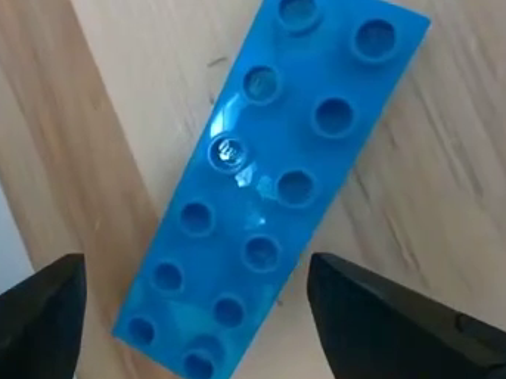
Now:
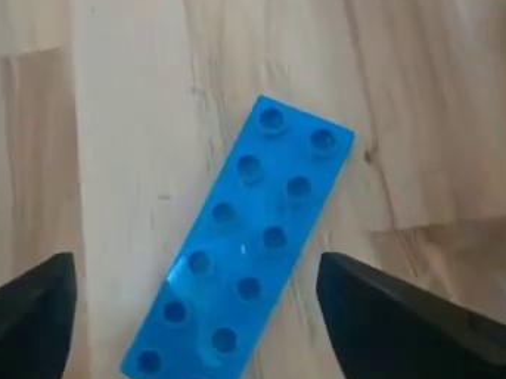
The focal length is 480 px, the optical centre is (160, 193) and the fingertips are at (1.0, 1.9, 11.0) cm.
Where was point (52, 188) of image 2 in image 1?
[68, 96]
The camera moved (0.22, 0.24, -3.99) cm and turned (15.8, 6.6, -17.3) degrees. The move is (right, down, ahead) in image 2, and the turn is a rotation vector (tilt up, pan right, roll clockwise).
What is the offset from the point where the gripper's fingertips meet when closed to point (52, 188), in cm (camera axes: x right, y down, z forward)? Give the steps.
Match in image 1: (68, 96)
Lens distortion: small
Corrected for the turn = (68, 96) rotated by (-15.8, -6.6, 17.3) degrees = (26, 196)
Disparity in x = 26 − 52 = -26 px
Pixels from centre = 26 − 160 = -134 px
Depth = (focal length × move right − pixels from centre × move ahead) / disparity = (480 × 0.22 − (-134) × (-3.99)) / (-26) = (105.6 − 534.66) / (-26) = -429.06 / (-26) = 16.5 cm
Right of the camera = (x − centre x) × depth / focal length = (52 − 160) × 16.5 / 480 = -3.7 cm
Down from the camera = (y − centre y) × depth / focal length = (188 − 193) × 16.5 / 480 = -0.2 cm
Offset = (right, down, depth) − fingertips = (-3.7, -0.2, 16.5) − (1.0, 1.9, 11.0) = (-4.7, -2.1, 5.5) cm
If I closed now, would that point be between the fingertips? no
